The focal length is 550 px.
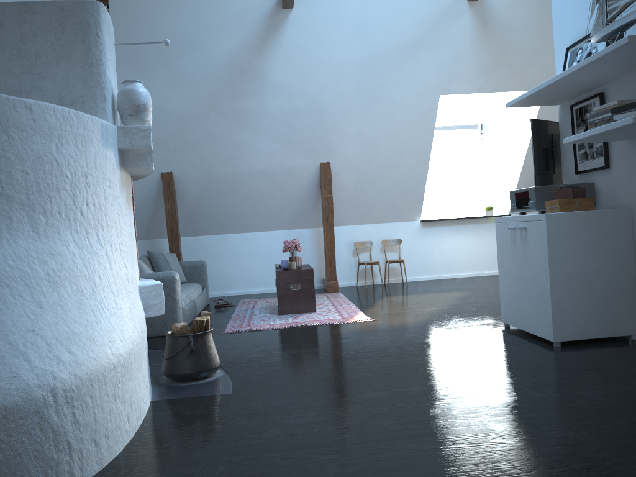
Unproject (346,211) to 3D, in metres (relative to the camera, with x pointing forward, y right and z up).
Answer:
(8.45, 0.44, 0.41)

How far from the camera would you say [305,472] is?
6.87 ft

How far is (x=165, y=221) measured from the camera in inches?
323

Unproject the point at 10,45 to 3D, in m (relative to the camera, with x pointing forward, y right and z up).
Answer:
(3.06, -1.71, 1.07)

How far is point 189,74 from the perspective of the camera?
6758 millimetres

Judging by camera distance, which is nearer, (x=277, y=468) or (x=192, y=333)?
(x=277, y=468)

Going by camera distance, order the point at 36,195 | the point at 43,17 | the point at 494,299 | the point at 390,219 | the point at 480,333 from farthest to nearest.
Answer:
the point at 390,219, the point at 494,299, the point at 480,333, the point at 43,17, the point at 36,195

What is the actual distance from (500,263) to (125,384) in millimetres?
3176

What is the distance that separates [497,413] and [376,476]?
837 mm

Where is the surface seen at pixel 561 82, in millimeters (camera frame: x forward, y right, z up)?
(3855, 1702, 1089)

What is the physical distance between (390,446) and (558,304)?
6.71ft

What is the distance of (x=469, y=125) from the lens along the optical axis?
14.7m

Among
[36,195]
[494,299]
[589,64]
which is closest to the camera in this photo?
[36,195]

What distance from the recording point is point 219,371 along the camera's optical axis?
3784mm

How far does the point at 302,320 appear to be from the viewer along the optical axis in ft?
18.6

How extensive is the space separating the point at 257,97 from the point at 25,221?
499 cm

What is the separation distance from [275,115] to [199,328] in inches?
167

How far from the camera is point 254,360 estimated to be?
4.02 meters

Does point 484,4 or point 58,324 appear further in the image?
point 484,4

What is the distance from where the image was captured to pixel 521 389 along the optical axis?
9.60 feet

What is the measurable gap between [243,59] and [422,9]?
222cm

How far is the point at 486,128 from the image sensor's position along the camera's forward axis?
14.7 m

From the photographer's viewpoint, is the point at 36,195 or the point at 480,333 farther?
the point at 480,333
